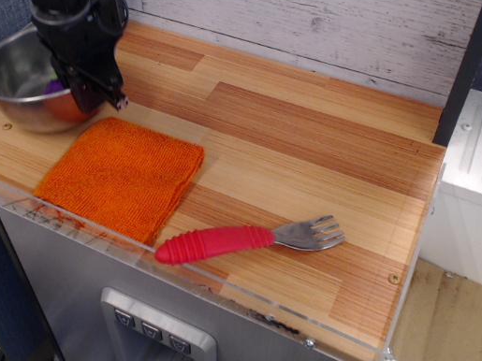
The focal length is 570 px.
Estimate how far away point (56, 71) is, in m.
0.44
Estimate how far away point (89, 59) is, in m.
0.41
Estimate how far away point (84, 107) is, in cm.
44.6
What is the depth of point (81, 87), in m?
0.42
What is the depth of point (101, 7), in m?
0.39
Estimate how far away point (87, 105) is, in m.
0.44
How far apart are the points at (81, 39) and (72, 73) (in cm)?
5.6
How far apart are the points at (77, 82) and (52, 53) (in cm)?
3.5
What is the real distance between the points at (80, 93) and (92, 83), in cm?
1.3
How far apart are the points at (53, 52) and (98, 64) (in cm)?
4.8
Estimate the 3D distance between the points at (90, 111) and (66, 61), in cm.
5.6
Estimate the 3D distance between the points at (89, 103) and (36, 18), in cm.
8.8
